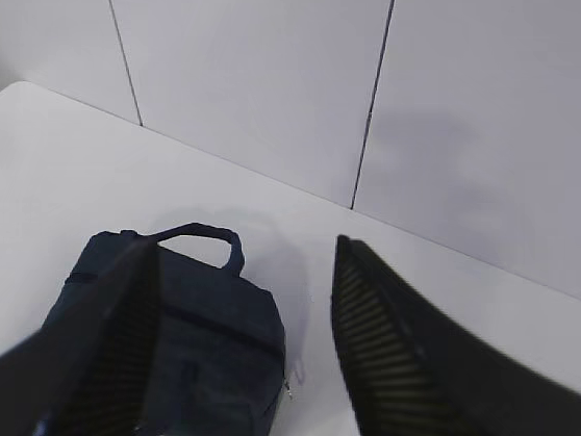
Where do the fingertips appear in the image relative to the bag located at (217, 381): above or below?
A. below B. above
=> B
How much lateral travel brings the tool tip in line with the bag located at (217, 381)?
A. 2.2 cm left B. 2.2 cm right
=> A
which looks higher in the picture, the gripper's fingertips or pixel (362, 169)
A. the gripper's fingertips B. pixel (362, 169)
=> B
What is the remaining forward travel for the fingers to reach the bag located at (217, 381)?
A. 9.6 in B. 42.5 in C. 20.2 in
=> A
